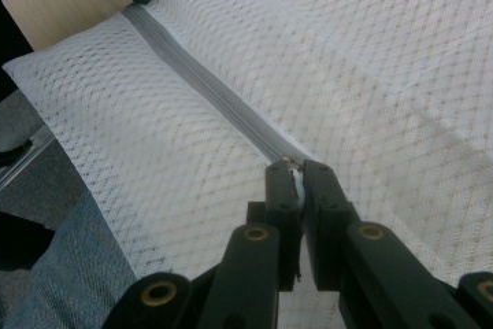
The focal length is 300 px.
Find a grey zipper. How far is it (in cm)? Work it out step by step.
Pixel: (264, 137)
Edge pixels: (205, 97), (220, 80)
Size in pixels = sqrt((220 - 205)^2 + (97 - 80)^2) = 23 px
True size ≈ 1.3 cm
Depth = focal length * true size / size in pixels = 300 * 1.3 / 23 = 17.0 cm
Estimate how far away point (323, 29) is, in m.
0.171
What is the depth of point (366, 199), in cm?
14.2
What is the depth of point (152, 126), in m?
0.169
